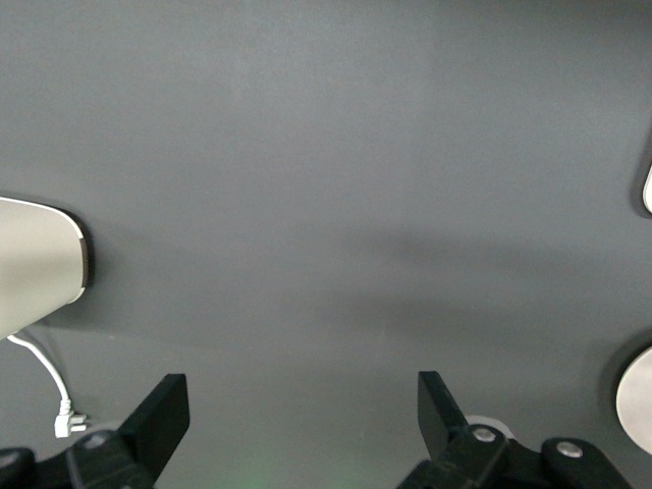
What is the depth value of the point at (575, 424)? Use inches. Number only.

21

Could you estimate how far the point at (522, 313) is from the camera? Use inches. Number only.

20

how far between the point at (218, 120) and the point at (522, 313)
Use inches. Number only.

18

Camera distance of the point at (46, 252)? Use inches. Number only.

18

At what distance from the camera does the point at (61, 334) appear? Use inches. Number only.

22

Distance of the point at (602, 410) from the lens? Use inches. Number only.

21

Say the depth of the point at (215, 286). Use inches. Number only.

21

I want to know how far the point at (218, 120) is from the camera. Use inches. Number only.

18

